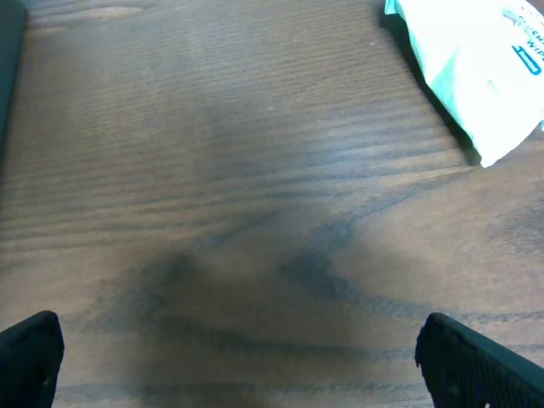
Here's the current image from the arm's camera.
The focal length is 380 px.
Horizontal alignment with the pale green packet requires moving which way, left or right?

right

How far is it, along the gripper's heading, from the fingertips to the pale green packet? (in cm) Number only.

12.2

